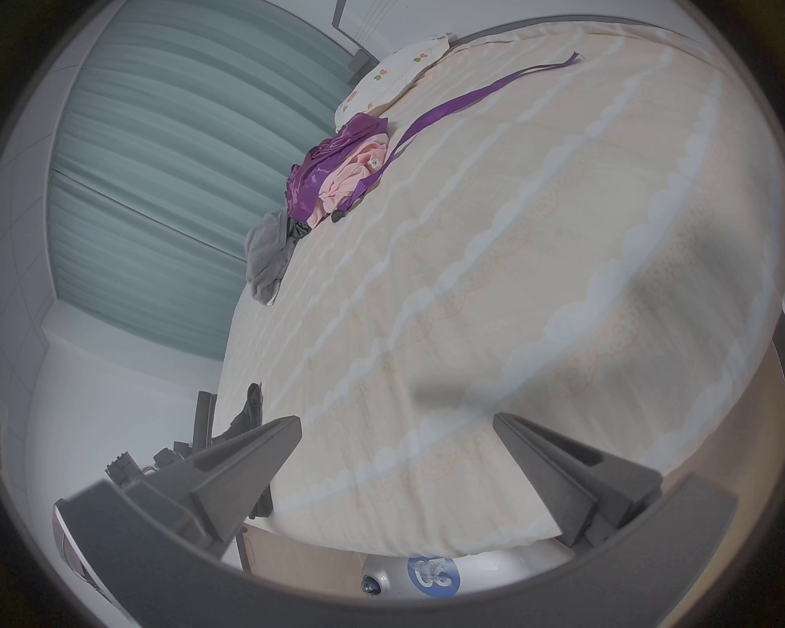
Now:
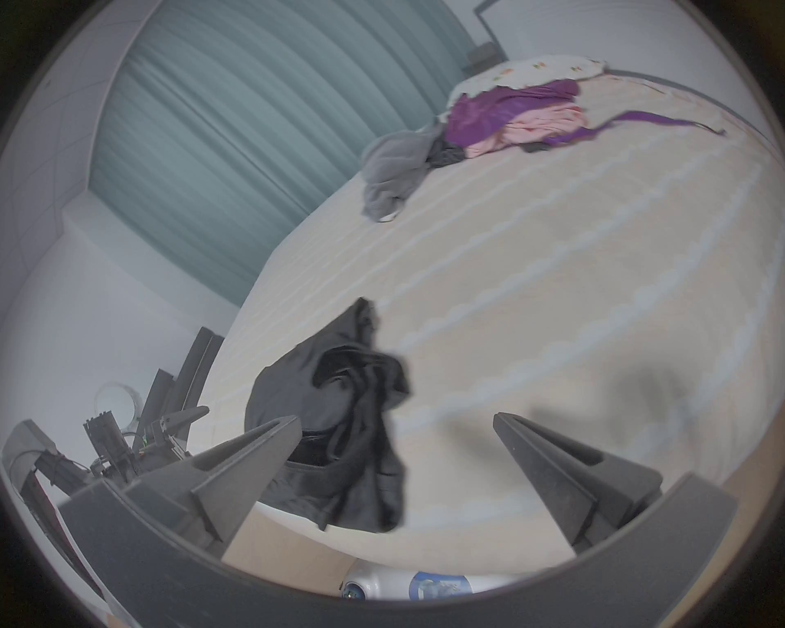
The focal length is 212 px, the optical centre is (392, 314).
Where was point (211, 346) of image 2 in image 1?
[212, 404]
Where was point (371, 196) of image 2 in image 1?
[252, 291]
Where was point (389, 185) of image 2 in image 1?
[263, 276]
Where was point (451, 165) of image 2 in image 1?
[303, 238]
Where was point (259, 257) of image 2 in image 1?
[227, 314]
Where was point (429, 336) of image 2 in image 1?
[272, 411]
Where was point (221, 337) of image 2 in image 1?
[215, 395]
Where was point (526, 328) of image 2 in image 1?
[292, 412]
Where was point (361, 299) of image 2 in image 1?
[253, 384]
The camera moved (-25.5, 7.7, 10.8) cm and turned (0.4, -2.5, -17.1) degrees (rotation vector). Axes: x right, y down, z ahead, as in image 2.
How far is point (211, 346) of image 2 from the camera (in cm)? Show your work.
Same point in image 1: (212, 404)
Lens distortion: too large to triangulate
Depth by eye ≈ 185.2 cm
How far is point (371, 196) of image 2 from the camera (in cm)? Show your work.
Same point in image 1: (252, 291)
Lens distortion: too large to triangulate
Depth by eye ≈ 37.6 cm
